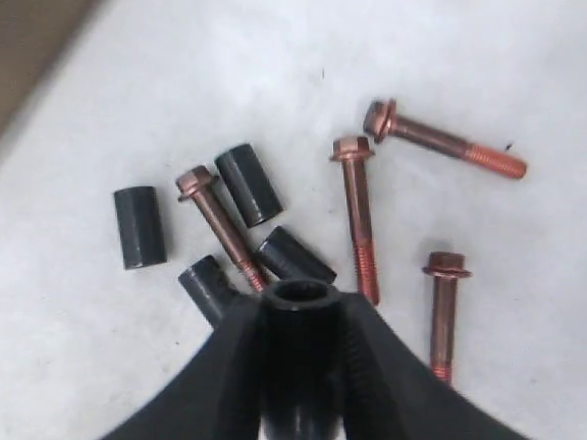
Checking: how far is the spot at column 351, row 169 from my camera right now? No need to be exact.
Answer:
approx. 19 cm
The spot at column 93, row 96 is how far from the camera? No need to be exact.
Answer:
approx. 18 cm
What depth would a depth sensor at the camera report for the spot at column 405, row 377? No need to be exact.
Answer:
approx. 8 cm
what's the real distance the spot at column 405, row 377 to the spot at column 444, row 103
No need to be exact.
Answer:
approx. 13 cm
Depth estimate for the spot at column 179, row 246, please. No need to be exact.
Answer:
approx. 19 cm
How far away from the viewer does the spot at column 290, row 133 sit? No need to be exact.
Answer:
approx. 19 cm
